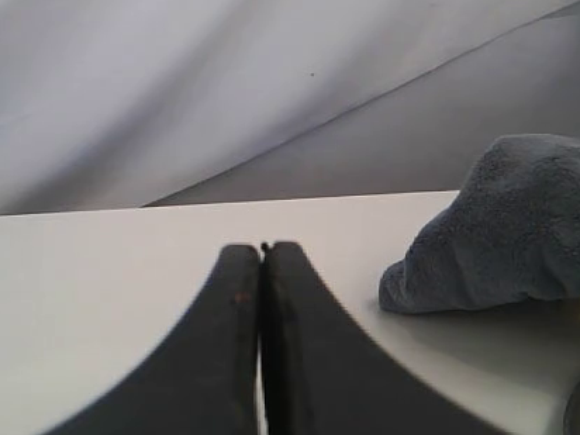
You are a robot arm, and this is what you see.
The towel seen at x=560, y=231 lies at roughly 321 mm from the camera.
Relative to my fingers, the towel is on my right.
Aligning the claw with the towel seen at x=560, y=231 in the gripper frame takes 139 mm to the right and 82 mm down.
